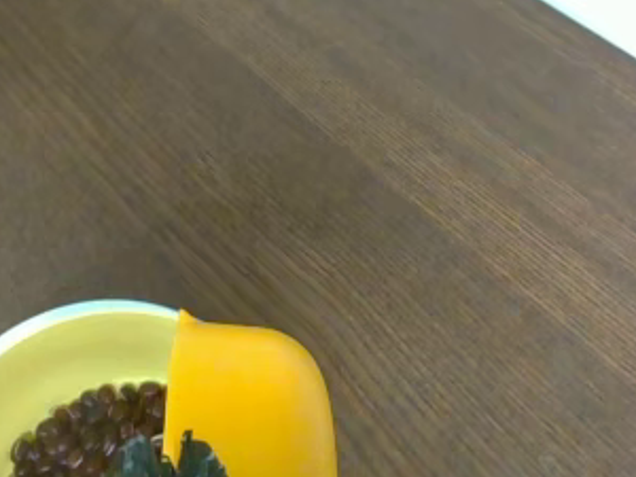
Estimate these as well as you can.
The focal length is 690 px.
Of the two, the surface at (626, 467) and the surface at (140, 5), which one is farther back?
Probably the surface at (140, 5).

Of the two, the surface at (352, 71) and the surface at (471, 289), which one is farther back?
Probably the surface at (352, 71).

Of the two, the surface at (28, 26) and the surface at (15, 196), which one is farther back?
Probably the surface at (28, 26).

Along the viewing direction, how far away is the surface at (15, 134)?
Depth: 0.335 meters.

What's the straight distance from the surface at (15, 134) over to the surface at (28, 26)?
approx 0.076 meters

